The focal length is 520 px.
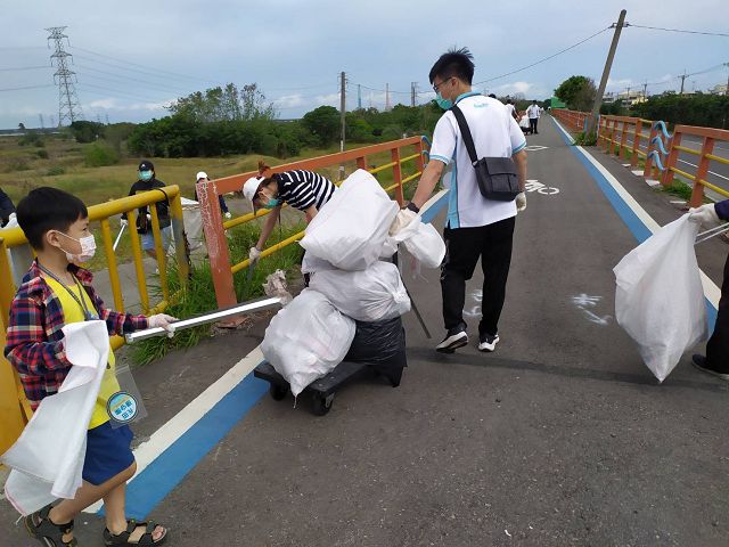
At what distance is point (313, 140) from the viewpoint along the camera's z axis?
6962 centimetres

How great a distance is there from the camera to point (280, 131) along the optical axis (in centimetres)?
6431

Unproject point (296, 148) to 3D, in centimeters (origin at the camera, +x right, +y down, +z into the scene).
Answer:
(-834, -1535, 6462)

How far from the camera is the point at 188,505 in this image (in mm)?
2342

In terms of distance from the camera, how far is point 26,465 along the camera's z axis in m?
1.74

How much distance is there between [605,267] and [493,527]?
406cm

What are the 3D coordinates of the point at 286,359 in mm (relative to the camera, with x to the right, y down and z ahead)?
(-433, 477, 2912)

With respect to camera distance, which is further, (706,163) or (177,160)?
(177,160)

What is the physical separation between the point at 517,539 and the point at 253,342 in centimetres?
246

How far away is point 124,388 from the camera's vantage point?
208 cm

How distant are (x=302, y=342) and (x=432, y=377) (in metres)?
0.94

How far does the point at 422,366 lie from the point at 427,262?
2.43 feet

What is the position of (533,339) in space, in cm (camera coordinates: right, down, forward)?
(126, 49, 392)

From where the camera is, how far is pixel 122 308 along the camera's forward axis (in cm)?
357

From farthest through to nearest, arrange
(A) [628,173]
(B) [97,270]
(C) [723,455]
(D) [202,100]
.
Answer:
(D) [202,100], (A) [628,173], (B) [97,270], (C) [723,455]

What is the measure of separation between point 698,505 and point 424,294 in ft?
9.79

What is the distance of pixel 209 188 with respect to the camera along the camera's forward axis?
393 centimetres

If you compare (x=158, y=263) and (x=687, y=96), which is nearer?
(x=158, y=263)

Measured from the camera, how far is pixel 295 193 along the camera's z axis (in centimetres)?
379

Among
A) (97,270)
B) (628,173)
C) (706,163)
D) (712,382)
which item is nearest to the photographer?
(712,382)

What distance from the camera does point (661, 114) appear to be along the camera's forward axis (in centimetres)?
4841

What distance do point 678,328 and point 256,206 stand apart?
9.61 ft
